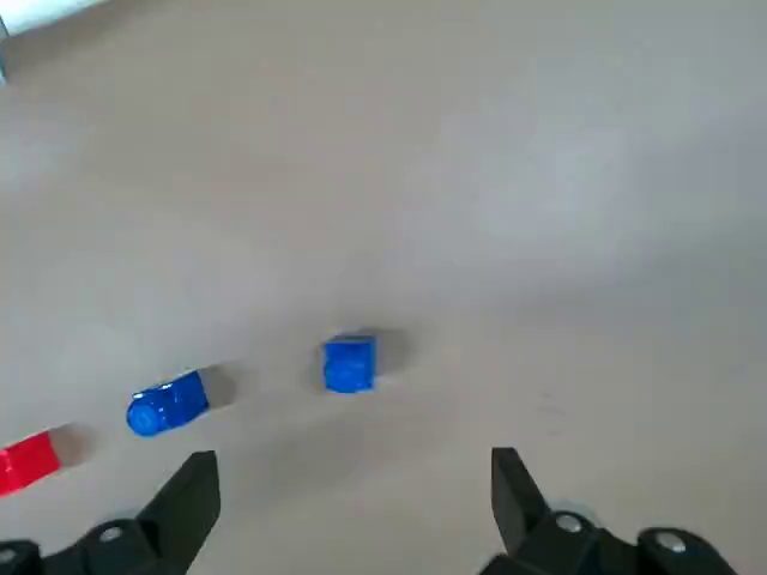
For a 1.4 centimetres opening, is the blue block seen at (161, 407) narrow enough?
No
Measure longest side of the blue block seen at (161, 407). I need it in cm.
~5.7 centimetres
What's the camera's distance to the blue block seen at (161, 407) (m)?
~0.315 metres
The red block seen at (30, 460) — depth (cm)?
~35.9 centimetres
